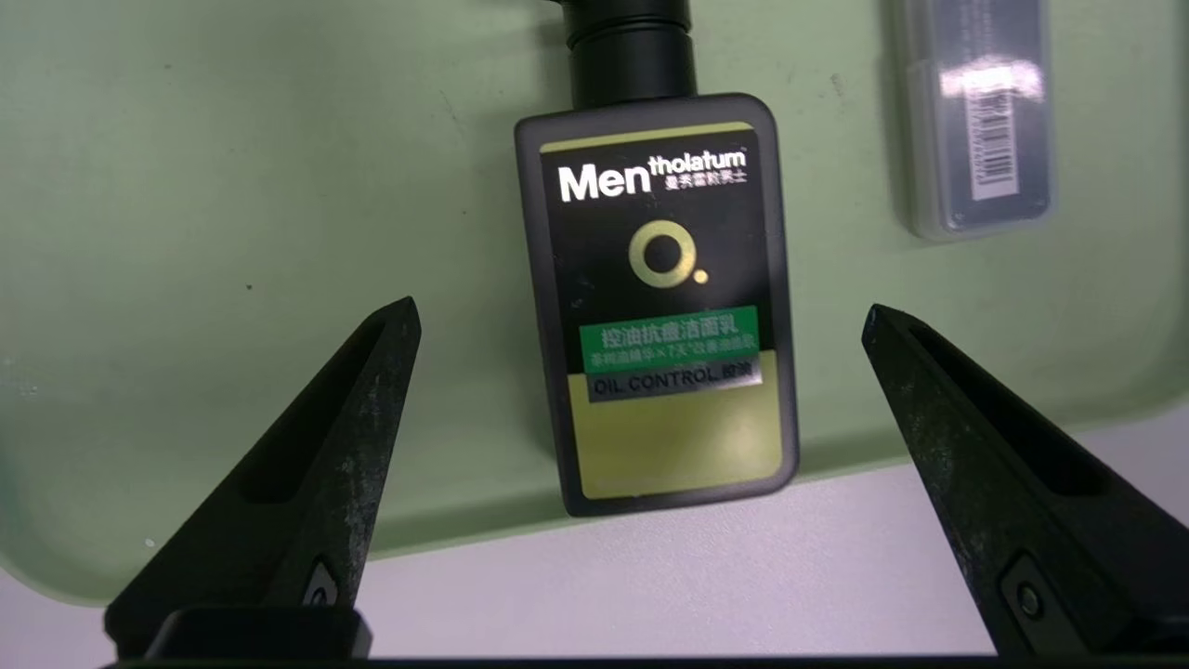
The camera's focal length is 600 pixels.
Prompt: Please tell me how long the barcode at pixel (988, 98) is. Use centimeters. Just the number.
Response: 3.0

